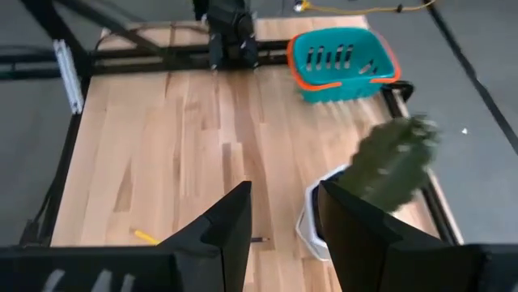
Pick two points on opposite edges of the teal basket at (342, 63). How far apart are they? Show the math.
True size ≈ 17.9 cm
Edges: (337, 27), (349, 99)
Size in pixels = √((349 - 337)² + (99 - 27)²) = 73 px
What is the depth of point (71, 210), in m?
0.500
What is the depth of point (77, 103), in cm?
60.4
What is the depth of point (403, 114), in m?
0.634
